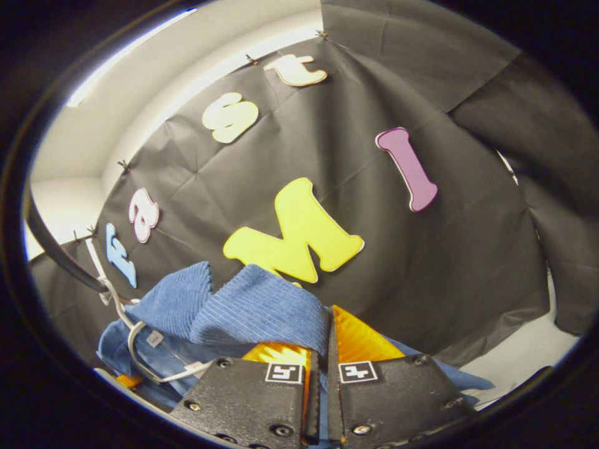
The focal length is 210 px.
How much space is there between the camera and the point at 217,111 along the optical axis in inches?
24.66

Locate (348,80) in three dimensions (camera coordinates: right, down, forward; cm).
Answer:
(15.9, -61.0, 54.0)

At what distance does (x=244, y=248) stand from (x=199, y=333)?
1.582 feet

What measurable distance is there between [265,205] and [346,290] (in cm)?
37.9

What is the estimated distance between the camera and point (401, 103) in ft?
1.675

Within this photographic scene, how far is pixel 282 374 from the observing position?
5.9 centimetres

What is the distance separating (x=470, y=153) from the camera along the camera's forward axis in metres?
0.462

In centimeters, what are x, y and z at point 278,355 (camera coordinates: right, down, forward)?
(-1.3, 7.5, 8.1)

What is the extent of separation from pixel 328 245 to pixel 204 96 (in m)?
0.893

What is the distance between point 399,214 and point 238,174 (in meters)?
0.517

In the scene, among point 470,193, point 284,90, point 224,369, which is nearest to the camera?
point 224,369

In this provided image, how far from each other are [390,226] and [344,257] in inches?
6.82

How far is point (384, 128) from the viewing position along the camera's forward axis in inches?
20.85

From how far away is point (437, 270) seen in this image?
558 mm

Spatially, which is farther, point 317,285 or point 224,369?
point 317,285

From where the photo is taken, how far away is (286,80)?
57.6 centimetres

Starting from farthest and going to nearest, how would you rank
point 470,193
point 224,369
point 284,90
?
point 284,90 → point 470,193 → point 224,369

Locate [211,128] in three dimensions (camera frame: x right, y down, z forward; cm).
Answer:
(-34.8, -41.2, 62.8)

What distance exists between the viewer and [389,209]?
1.764ft

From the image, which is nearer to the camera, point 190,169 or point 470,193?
point 470,193

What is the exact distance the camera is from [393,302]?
22.26 inches

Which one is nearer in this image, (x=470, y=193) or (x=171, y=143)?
(x=470, y=193)

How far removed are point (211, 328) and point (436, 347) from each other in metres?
1.029
